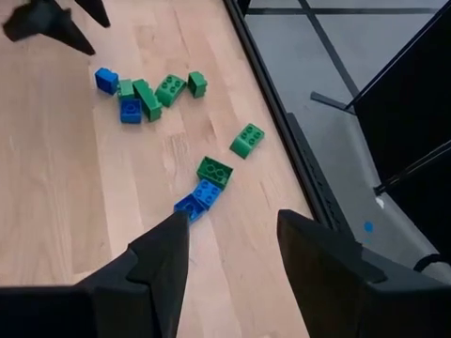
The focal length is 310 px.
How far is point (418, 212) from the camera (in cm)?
139.8
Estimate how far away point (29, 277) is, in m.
0.366
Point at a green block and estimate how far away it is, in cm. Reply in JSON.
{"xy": [215, 172], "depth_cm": 44.8}
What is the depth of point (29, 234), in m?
0.388
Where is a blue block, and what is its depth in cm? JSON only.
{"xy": [106, 78], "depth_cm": 48.4}
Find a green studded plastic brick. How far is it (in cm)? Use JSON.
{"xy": [248, 139], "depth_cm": 49.1}
